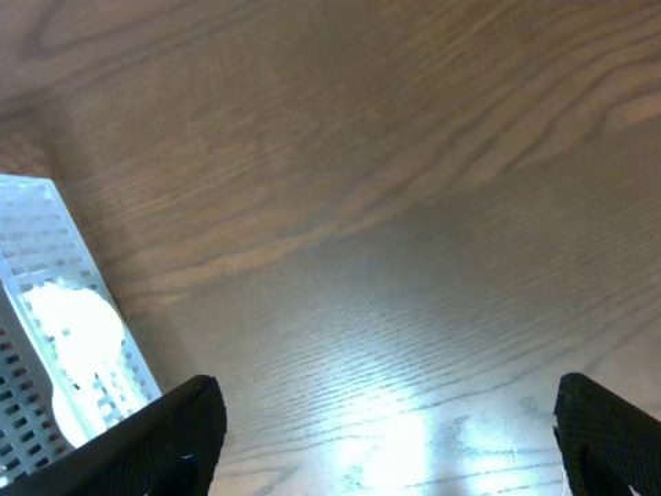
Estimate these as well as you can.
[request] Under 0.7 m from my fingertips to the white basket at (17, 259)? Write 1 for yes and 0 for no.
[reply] 1
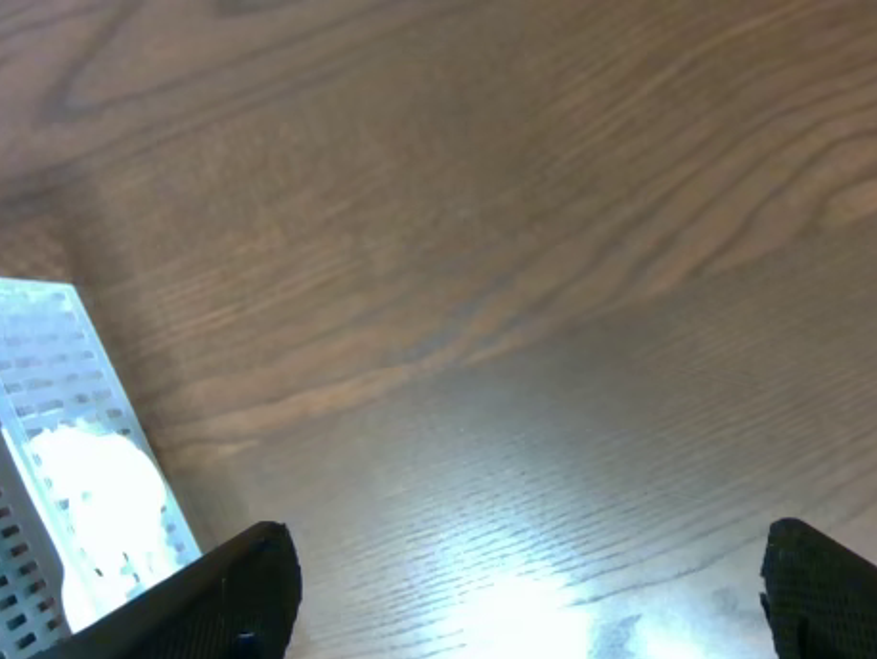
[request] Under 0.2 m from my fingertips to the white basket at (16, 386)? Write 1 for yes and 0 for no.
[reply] 0
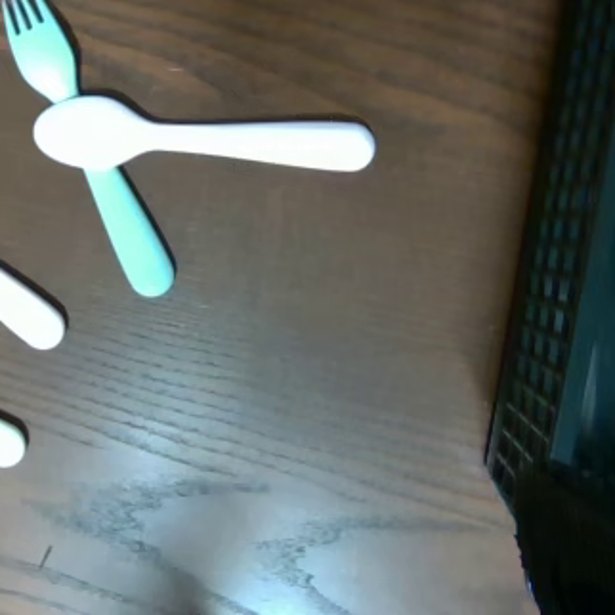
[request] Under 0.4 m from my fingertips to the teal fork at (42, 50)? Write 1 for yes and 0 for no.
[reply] 1
